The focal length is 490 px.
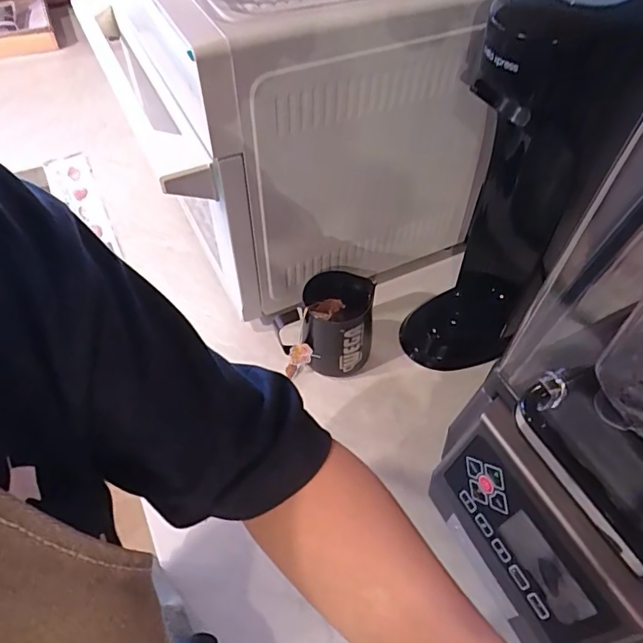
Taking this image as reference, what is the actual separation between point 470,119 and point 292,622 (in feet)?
1.847

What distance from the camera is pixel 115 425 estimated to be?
0.233 metres

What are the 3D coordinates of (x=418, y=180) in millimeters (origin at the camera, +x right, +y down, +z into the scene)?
(124, -181, 634)

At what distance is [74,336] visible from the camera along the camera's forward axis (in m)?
0.210

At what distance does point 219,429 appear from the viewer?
266 mm

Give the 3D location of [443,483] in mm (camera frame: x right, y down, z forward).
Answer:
(111, 148, 450)

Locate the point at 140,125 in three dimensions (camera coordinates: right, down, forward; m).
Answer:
(-0.189, -0.205, 0.519)

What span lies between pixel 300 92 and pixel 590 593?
44.3 cm

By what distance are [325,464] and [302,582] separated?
0.069 metres

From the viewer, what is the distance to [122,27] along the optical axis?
2.146 feet

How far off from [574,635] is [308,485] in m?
0.230

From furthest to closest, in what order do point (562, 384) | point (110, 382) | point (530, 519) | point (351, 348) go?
point (351, 348) > point (530, 519) > point (562, 384) > point (110, 382)

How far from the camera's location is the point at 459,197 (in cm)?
68.3

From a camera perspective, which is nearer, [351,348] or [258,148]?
[258,148]

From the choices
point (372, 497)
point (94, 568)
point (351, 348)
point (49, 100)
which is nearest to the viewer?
point (94, 568)

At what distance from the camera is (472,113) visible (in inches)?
22.05

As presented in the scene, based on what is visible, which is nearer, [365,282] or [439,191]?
[365,282]

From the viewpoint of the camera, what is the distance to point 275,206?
1.709 ft

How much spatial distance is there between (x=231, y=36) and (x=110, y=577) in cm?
38.2

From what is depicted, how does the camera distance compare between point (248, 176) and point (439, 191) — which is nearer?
point (248, 176)

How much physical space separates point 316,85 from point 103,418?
330 mm

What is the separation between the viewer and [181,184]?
45.4 centimetres

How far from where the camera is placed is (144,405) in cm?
24.0
